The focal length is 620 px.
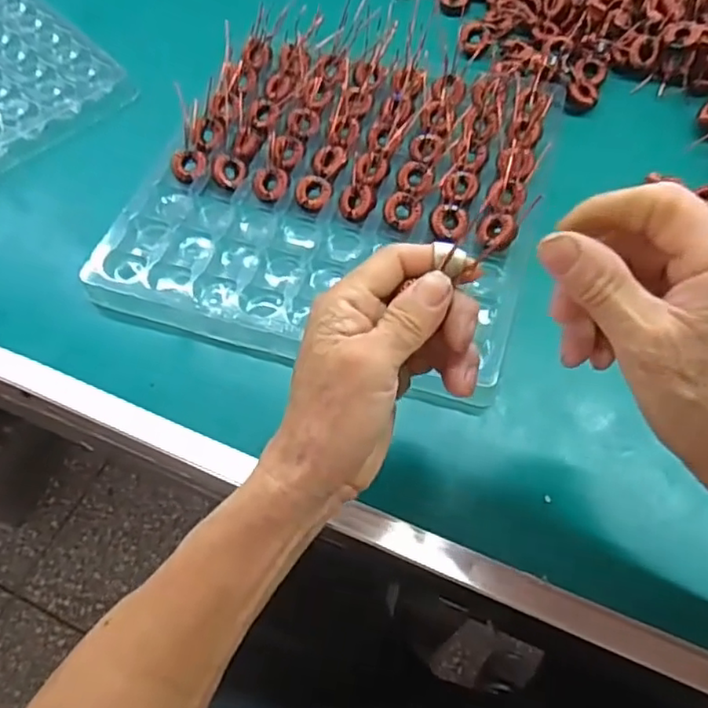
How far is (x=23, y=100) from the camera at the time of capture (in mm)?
534

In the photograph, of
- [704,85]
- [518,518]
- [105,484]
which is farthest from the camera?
[105,484]

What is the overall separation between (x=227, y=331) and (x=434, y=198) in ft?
0.573

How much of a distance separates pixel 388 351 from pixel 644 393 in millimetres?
105

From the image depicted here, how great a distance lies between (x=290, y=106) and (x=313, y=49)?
63 millimetres

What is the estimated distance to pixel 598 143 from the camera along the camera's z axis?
50.0cm

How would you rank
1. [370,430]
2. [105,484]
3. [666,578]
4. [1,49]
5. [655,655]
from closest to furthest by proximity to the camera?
1. [370,430]
2. [655,655]
3. [666,578]
4. [1,49]
5. [105,484]

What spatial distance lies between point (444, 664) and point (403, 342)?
0.833 meters

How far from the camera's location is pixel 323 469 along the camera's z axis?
0.271 m

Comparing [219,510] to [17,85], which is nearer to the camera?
[219,510]

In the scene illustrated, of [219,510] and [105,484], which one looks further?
[105,484]

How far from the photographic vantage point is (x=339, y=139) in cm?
48.1

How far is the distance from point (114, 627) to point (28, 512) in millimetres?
916

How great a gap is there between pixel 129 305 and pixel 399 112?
10.02 inches

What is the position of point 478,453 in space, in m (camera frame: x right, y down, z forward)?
(0.079, 0.063, 0.397)

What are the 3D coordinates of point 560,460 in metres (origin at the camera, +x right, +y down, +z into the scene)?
(0.125, 0.065, 0.379)

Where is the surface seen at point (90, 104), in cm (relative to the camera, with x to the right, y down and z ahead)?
(-22.4, -21.2, 53.2)

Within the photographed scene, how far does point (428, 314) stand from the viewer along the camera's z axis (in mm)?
283

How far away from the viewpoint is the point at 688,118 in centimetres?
50.2

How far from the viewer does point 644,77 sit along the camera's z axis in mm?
520

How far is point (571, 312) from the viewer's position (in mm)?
275

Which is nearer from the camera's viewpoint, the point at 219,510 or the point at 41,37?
the point at 219,510

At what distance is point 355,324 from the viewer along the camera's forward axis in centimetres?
28.3
